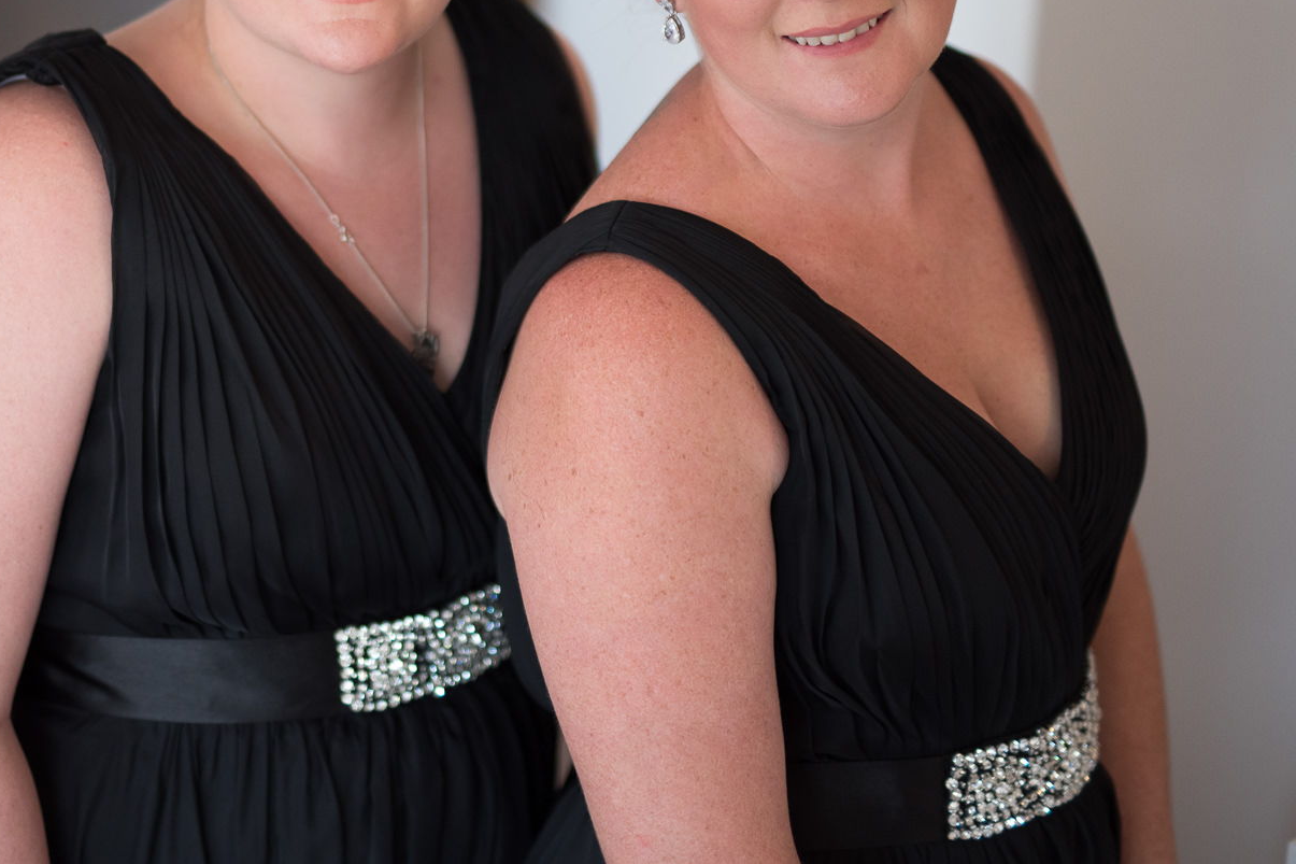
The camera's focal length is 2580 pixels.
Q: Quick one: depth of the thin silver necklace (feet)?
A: It's about 5 feet away.
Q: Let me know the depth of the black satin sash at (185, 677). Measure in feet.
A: Around 4 feet.
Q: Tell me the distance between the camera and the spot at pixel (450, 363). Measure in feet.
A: Somewhere near 5 feet.
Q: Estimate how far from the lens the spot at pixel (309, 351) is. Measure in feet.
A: The spot at pixel (309, 351) sits about 4 feet away.
